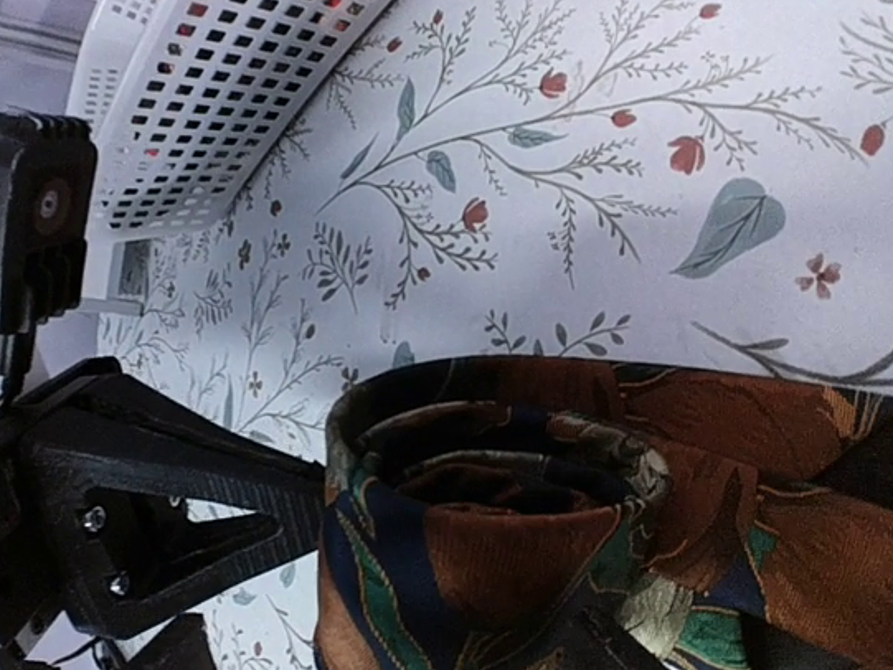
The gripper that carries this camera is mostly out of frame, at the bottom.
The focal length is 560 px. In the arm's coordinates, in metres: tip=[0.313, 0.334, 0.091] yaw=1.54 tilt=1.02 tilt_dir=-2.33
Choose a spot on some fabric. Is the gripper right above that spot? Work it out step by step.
Fabric: pixel (512, 492)
Spot straight below the gripper: (390, 640)
Offset right in the image ≈ 0.002 m
Offset up in the image ≈ 0.025 m
Image right, in the arm's axes = (cos(yaw), sin(yaw)) = (cos(1.54), sin(1.54)) = (0.031, 1.000)
Image up, in the arm's axes = (-sin(yaw), cos(yaw)) = (-1.000, 0.031)
Move = offset right * image right + offset up * image up = 0.002 * (0.031, 1.000) + 0.025 * (-1.000, 0.031) = (-0.025, 0.003) m
New position = tip + move = (0.313, 0.334) + (-0.025, 0.003) = (0.288, 0.337) m
Length of the move = sqrt((-0.025)^2 + 0.003^2) = 0.025 m
Lined up (within 0.02 m)? 0.025 >= 0.02, so no
